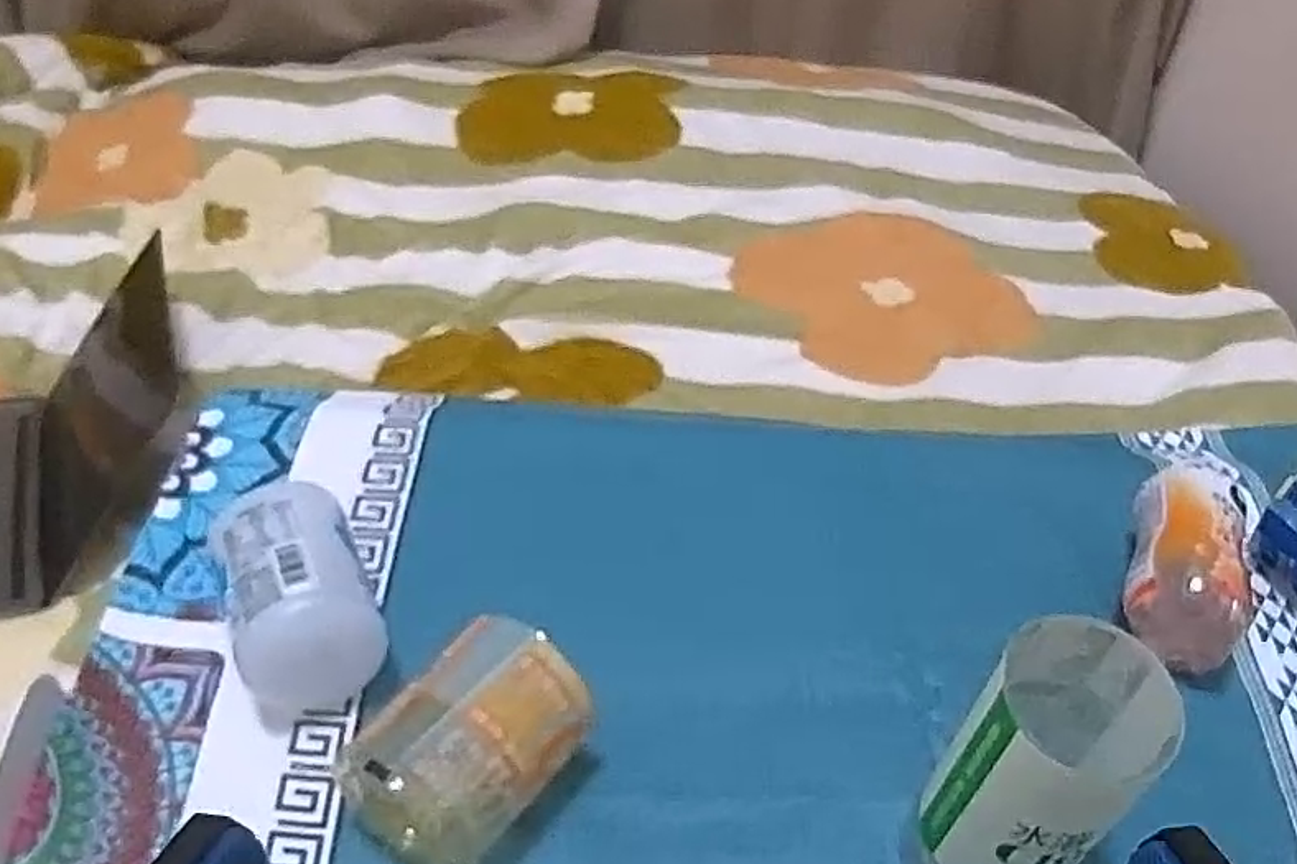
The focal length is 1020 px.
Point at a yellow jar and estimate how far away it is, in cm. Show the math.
Position in the image: (471, 752)
Endpoints: (402, 689), (536, 804)
Size in the image = √((536 − 402)² + (804 − 689)²) = 177 px
Actual size ≈ 5.9 cm
Distance from the camera = focal length × actual size / size in the image = 1020 × 5.9 / 177 = 34.0 cm
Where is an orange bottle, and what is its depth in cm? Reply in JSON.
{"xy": [1190, 568], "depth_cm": 39.8}
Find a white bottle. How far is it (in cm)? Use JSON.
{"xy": [293, 593], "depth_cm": 34.5}
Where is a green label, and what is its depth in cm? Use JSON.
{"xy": [966, 771], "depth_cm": 30.9}
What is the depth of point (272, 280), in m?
0.907
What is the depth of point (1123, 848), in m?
0.366
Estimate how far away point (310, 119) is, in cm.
108.0
